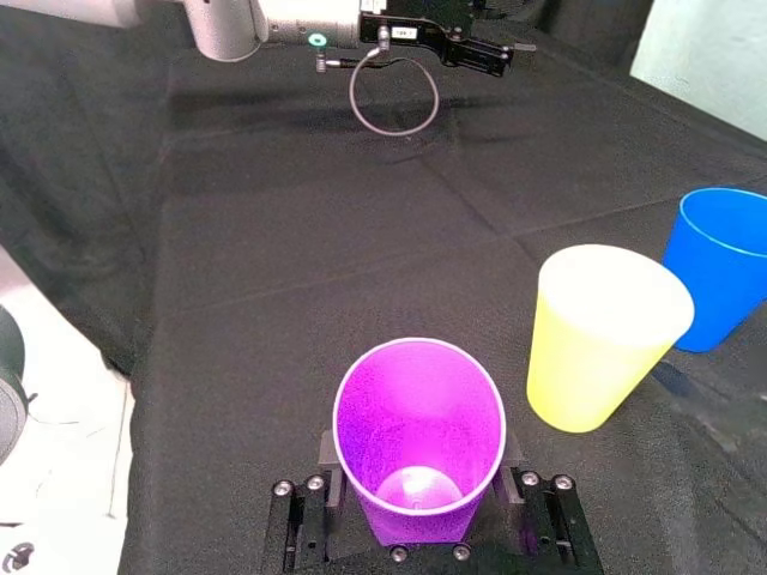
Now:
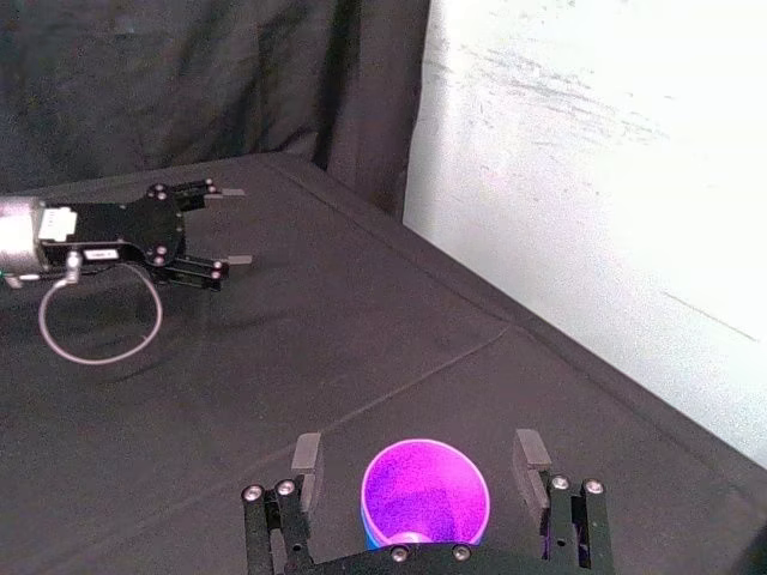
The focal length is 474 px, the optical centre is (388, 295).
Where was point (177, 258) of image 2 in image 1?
[470, 39]
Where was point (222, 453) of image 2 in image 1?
[490, 219]
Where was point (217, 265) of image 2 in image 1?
[505, 49]
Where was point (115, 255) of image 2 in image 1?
[414, 35]
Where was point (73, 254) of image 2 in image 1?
[383, 28]
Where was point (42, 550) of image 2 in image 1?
[360, 252]
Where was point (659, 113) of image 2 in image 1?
out of view
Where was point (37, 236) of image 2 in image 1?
[360, 8]
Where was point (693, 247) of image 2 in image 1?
out of view
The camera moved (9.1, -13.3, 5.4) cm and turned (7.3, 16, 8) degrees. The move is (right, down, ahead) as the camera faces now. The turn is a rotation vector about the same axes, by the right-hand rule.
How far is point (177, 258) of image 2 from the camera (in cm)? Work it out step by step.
In image 1: (470, 39)
Lens distortion: small
Without the rotation = (470, 39) rotated by (-7.3, -16, -8) degrees = (306, 113)
Shift in y = 113 - 258 = -145 px
Pixels from centre = 113 - 295 = -182 px
Depth = (focal length * move down - pixels from centre * move ahead) / shift = (474 * (-13.3) - (-182) * 5.4) / (-145) = (-6304.2 - (-982.8)) / (-145) = -5321.4 / (-145) = 36.7 cm
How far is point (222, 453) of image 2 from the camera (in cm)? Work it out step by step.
In image 1: (490, 219)
Lens distortion: small
Without the rotation = (490, 219) rotated by (-7.3, -16, -8) degrees = (349, 277)
Shift in y = 277 - 453 = -176 px
Pixels from centre = 277 - 295 = -18 px
Depth = (focal length * move down - pixels from centre * move ahead) / shift = (474 * (-13.3) - (-18) * 5.4) / (-176) = (-6304.2 - (-97.2)) / (-176) = -6207 / (-176) = 35.3 cm
